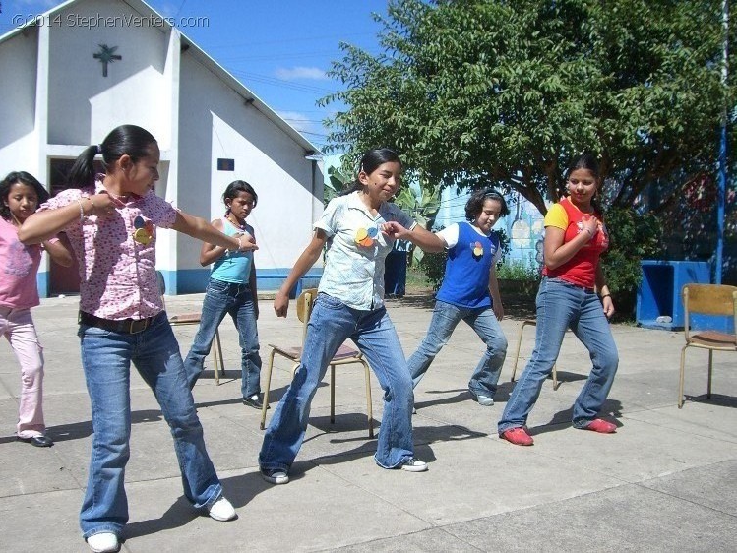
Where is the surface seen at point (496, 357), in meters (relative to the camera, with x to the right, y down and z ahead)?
(1.07, 0.68, 6.87)

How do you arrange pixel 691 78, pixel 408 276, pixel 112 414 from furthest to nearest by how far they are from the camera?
pixel 408 276 → pixel 691 78 → pixel 112 414

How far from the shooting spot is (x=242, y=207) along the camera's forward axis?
266 inches

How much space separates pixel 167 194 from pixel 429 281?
572 cm

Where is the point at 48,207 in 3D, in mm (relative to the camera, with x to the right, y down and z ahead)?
(-1406, -305, 3605)

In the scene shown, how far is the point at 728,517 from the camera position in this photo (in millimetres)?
4341

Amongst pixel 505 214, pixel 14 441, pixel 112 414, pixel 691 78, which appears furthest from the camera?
pixel 691 78

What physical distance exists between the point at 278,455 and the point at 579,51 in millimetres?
10314

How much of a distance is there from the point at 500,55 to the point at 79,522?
34.1ft

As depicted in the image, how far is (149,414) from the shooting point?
20.9 ft

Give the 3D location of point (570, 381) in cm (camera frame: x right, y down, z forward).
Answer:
(198, 103, 806)

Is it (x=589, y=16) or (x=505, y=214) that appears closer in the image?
(x=505, y=214)

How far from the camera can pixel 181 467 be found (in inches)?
158

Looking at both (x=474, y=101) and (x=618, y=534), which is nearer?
(x=618, y=534)

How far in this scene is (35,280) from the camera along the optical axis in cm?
566

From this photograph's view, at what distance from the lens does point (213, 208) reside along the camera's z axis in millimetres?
17014

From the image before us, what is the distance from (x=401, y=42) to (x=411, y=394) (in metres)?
10.2

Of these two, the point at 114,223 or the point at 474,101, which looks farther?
the point at 474,101

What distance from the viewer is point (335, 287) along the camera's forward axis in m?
4.78

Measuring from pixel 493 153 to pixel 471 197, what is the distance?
6.13 m

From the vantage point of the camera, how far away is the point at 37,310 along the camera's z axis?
13700 millimetres

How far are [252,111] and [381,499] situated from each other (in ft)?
46.7

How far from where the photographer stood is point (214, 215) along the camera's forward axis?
16920 millimetres
